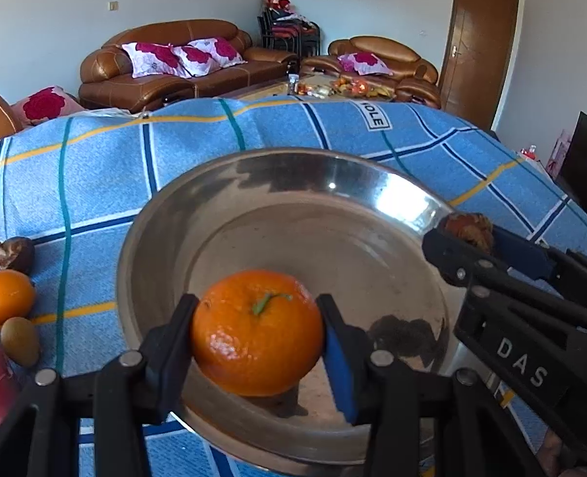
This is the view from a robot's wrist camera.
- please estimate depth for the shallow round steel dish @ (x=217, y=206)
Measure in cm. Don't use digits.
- twenty-one centimetres
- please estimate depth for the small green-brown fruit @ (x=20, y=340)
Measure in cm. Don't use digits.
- ten centimetres
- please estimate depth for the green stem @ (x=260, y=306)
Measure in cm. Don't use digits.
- nine centimetres
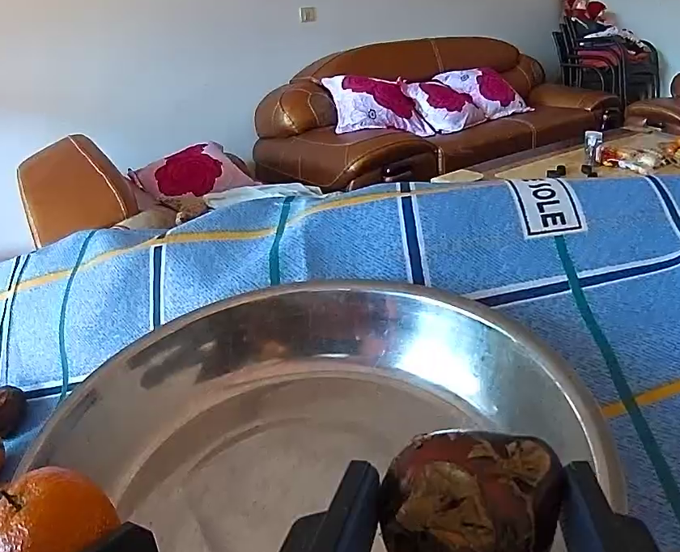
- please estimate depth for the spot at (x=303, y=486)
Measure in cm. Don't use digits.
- nineteen centimetres
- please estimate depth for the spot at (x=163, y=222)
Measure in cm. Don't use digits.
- one hundred eighteen centimetres
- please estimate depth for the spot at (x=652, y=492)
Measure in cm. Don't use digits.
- fourteen centimetres
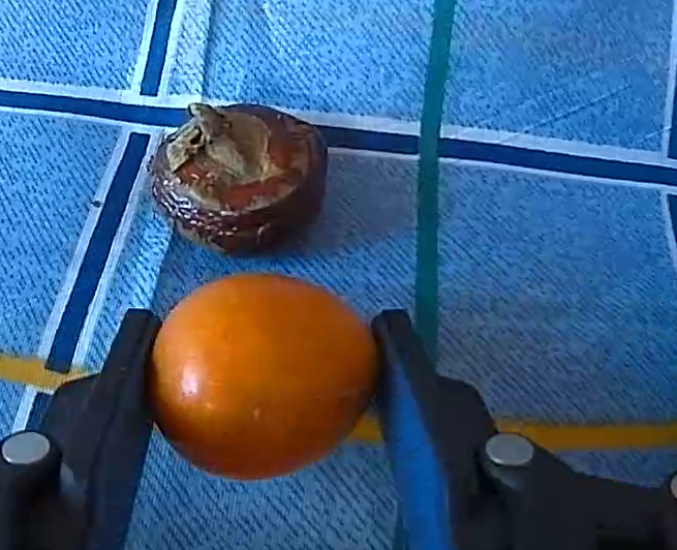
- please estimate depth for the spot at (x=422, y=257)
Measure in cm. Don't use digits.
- sixteen centimetres
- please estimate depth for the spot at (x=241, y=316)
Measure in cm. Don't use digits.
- ten centimetres
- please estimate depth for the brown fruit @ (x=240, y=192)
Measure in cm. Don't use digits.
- fourteen centimetres
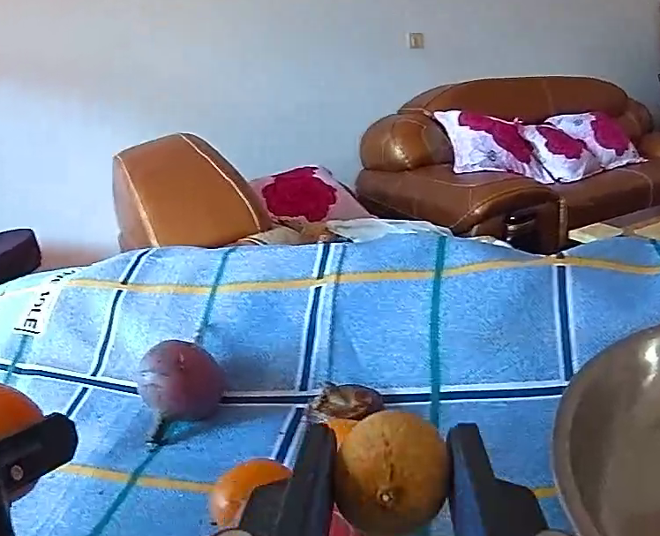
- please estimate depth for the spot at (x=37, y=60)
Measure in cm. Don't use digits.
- two hundred three centimetres
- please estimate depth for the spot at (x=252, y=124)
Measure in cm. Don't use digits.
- two hundred fifty-one centimetres
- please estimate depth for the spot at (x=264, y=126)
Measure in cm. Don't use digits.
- two hundred fifty-three centimetres
